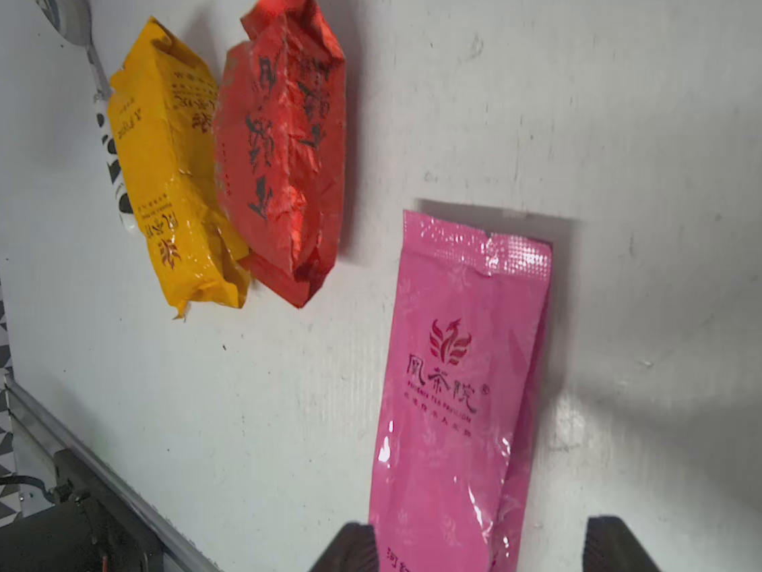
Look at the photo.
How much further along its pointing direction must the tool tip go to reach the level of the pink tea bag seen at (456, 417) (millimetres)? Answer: around 38mm
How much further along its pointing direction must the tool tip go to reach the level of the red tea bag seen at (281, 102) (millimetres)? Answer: around 81mm
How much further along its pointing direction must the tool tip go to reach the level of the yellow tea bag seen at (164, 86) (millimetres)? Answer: around 128mm
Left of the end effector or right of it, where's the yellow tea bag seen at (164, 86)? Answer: left
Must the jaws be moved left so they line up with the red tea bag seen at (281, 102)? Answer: yes
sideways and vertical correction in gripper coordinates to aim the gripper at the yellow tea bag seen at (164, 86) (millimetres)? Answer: 110mm to the left / 67mm up
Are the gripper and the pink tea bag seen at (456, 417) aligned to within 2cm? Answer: yes
